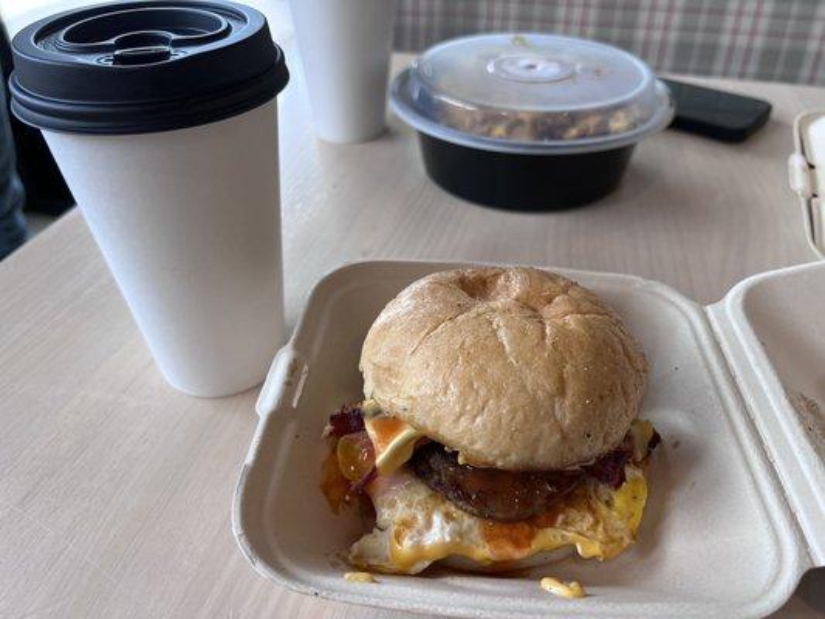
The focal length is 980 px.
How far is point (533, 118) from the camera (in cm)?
58.2
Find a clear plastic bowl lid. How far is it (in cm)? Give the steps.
Location: (531, 95)
Edge pixels: (392, 88), (670, 101)
Size in the image = √((670 - 392)² + (101 - 88)²) = 278 px
True size ≈ 17.5 cm
Depth = focal length × true size / size in the image = 980 × 17.5 / 278 = 61.7 cm
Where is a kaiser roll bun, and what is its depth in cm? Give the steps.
Location: (506, 367)
Edge pixels: (364, 342), (640, 395)
Size in the image = √((640 - 364)² + (395 - 342)²) = 281 px
True size ≈ 11.2 cm
Depth = focal length × true size / size in the image = 980 × 11.2 / 281 = 39.1 cm
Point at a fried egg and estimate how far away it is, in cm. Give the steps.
Location: (494, 542)
Edge pixels: (352, 548), (640, 517)
Size in the image = √((640 - 352)² + (548 - 517)²) = 290 px
True size ≈ 11.6 cm
Depth = focal length × true size / size in the image = 980 × 11.6 / 290 = 39.2 cm
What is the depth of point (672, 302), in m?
0.454
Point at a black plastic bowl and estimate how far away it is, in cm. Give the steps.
Location: (523, 175)
Edge pixels: (424, 167), (619, 180)
Size in the image = √((619 - 424)² + (180 - 167)²) = 195 px
True size ≈ 12.3 cm
Depth = focal length × true size / size in the image = 980 × 12.3 / 195 = 61.8 cm
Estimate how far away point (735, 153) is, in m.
0.713
